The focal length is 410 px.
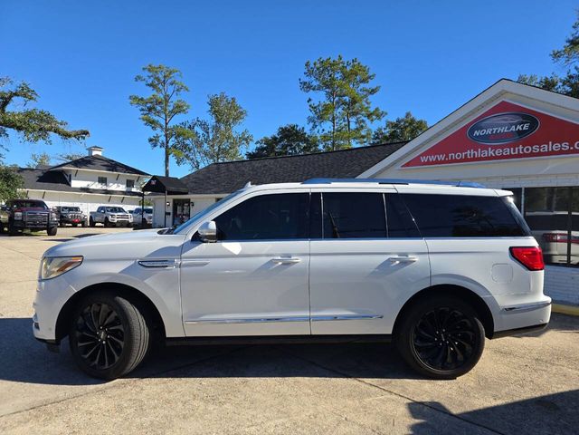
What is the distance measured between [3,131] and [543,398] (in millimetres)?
30147

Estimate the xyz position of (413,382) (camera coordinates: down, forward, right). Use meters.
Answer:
(1.62, 4.06, 1.22)

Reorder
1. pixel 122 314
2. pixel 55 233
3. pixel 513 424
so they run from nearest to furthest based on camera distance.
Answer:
1. pixel 513 424
2. pixel 122 314
3. pixel 55 233

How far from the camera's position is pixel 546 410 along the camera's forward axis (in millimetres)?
3543

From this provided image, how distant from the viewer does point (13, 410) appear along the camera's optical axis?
3.40m

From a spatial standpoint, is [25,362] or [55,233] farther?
[55,233]

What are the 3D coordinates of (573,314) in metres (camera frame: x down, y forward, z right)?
(1.62, 6.96, 4.75)

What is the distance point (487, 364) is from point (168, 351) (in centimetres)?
362

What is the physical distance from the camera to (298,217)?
4242 mm

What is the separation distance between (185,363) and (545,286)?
696 centimetres

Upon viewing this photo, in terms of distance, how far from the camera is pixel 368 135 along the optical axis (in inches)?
1550

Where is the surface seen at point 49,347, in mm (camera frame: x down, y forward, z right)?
(1273, 4070, -2356)

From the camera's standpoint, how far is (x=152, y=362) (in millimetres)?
4516

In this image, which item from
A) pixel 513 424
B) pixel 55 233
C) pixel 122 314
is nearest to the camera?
pixel 513 424

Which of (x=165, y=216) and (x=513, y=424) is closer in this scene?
(x=513, y=424)

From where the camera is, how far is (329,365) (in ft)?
14.6

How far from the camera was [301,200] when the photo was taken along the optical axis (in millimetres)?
4297

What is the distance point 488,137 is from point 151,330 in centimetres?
768

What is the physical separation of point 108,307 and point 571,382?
4.63 meters

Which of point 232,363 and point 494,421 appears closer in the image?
point 494,421

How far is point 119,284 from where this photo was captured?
13.3ft

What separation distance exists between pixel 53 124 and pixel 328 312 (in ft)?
91.7

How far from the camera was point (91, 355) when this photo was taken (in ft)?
13.2
